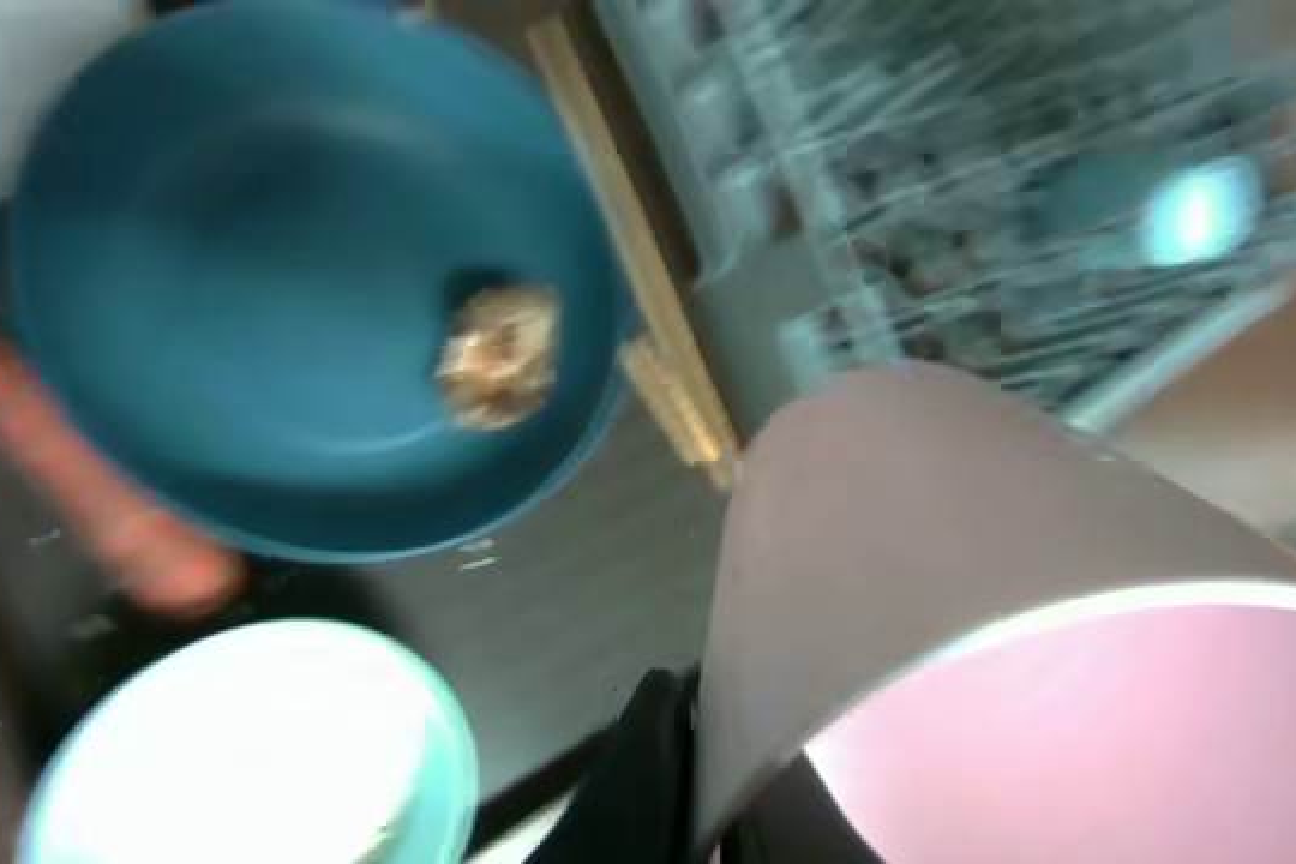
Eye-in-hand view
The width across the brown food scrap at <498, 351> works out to 46 millimeters.
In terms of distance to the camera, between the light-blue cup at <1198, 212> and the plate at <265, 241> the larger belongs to the light-blue cup.
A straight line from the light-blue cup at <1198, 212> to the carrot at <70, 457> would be 522 millimeters long.
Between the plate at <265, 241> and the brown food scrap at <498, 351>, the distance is 96 millimeters.
